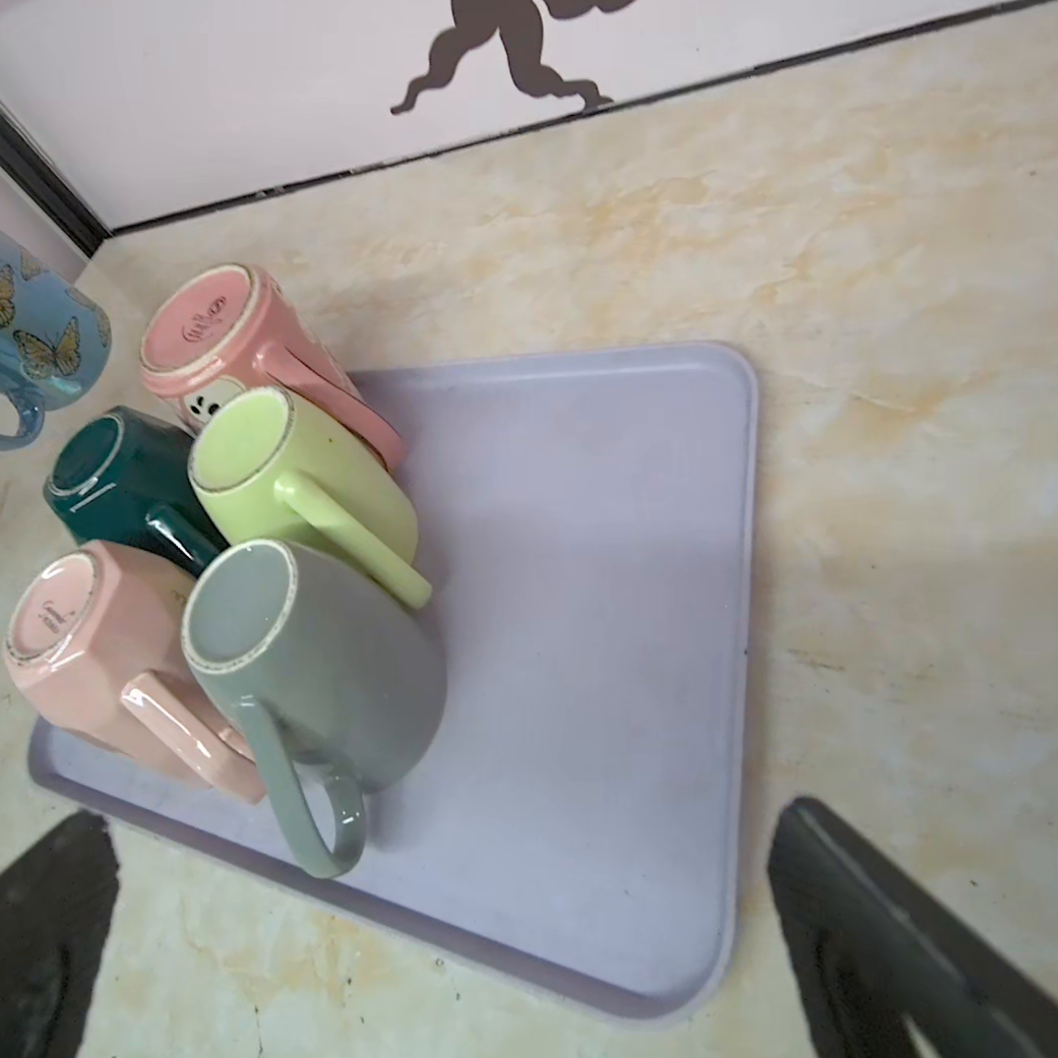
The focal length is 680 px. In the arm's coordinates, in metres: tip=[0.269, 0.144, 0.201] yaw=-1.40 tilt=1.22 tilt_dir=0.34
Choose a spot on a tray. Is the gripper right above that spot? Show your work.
Tray: pixel (601, 558)
Spot straight below the gripper: (683, 995)
Offset right in the picture ~ -0.004 m
Offset up in the picture ~ 0.157 m
Picture right, in the arm's axes = (cos(yaw), sin(yaw)) = (cos(-1.40), sin(-1.40)) = (0.170, -0.985)
Picture up, in the arm's axes = (-sin(yaw), cos(yaw)) = (0.985, 0.170)
Move = offset right * picture right + offset up * picture up = -0.004 * (0.170, -0.985) + 0.157 * (0.985, 0.170) = (0.154, 0.031) m
New position = tip + move = (0.269, 0.144) + (0.154, 0.031) = (0.423, 0.175) m
Length of the move = sqrt(0.154**2 + 0.031**2) = 0.157 m
Lined up (within 0.02 m)? 0.157 >= 0.02, so no
